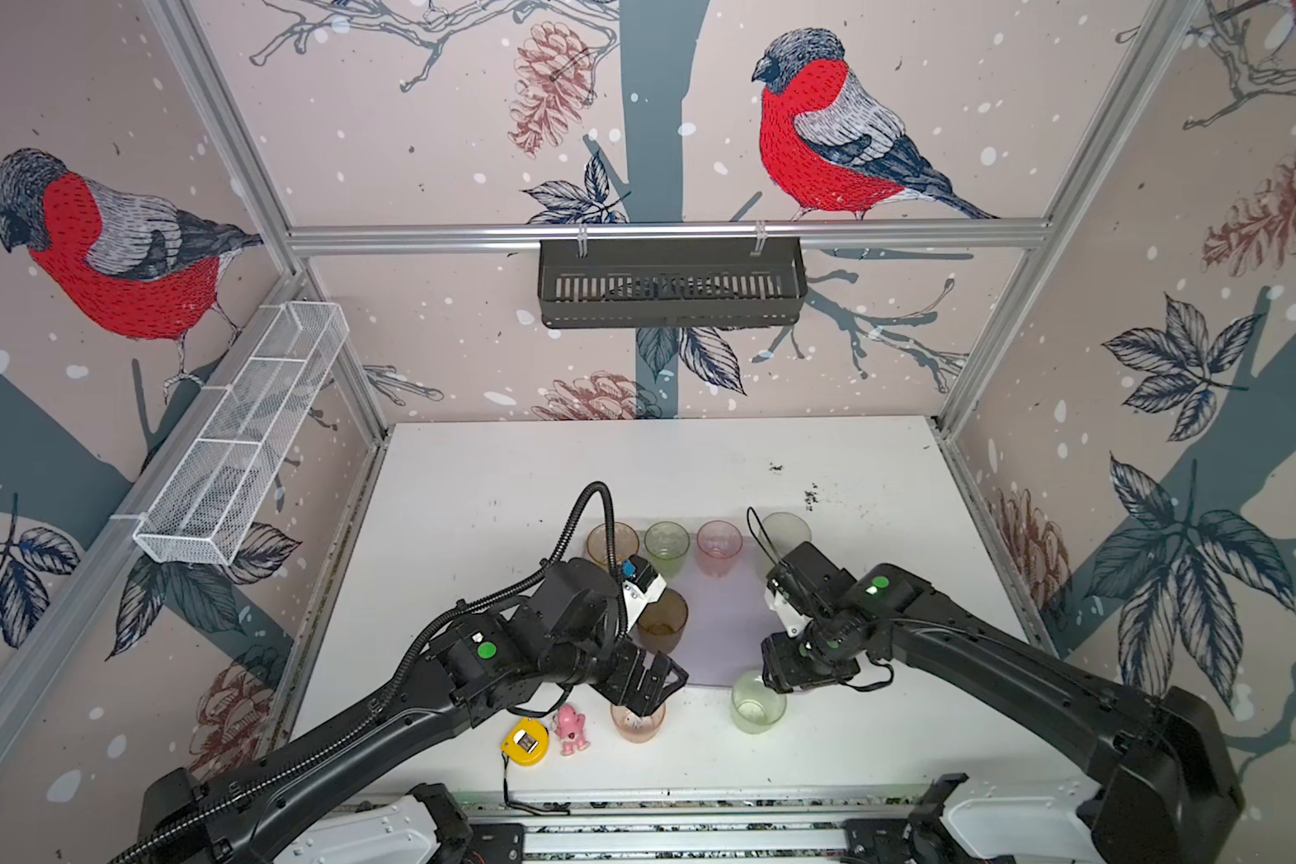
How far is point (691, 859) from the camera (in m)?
0.75
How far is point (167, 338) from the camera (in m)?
0.73
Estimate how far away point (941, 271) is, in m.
1.02
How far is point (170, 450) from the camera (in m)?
0.70
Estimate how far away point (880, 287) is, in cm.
103.8
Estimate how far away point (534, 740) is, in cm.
82.0
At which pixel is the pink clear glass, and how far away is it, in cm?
(719, 545), 103.4 cm
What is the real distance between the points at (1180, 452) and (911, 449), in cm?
48.8
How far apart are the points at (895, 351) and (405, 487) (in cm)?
97.0
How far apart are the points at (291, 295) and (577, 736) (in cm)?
79.5
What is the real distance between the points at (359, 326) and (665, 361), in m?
0.56
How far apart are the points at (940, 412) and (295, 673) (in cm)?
129.0
